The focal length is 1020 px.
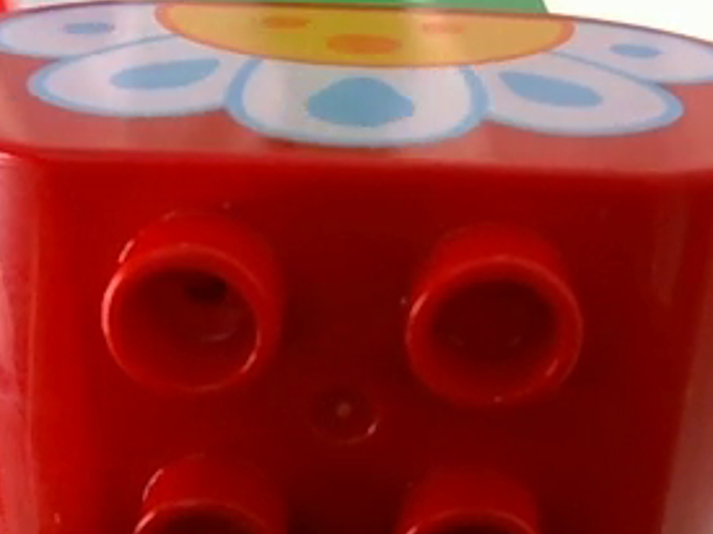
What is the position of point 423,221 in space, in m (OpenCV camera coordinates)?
(0.004, -0.003, 0.062)

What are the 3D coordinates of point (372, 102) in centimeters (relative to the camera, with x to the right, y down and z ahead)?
(0.1, -1.1, 7.1)

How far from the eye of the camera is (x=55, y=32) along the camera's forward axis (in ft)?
0.289

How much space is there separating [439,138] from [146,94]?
0.070ft

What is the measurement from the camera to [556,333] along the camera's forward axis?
6.2 cm

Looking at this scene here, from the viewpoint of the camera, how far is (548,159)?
0.063 metres

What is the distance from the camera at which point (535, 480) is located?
0.070 meters

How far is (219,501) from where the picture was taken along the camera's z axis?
2.50 inches

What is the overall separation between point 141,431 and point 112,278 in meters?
0.010

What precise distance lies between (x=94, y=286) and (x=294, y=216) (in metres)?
0.013

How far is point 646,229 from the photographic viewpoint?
63 mm

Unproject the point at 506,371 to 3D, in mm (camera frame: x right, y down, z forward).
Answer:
(10, 7, 64)

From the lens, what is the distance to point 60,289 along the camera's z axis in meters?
0.063

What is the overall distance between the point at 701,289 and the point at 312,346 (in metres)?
0.025

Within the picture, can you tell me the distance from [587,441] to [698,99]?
0.026 meters

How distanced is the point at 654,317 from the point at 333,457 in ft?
0.077

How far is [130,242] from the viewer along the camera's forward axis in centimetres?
6.3

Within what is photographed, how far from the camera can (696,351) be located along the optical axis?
6.8 centimetres
